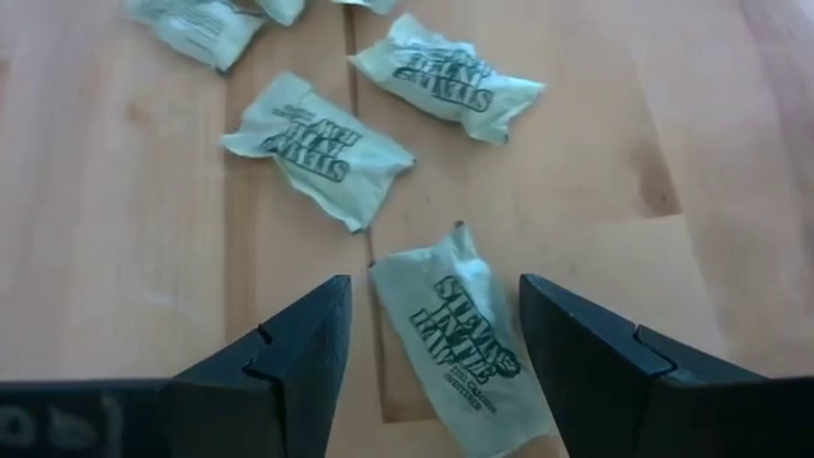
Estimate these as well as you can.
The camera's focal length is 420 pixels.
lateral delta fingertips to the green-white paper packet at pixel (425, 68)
left: 0.4 cm
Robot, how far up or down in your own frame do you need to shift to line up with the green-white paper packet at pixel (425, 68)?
up: 5.7 cm
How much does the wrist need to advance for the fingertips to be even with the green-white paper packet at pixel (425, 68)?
3.6 cm
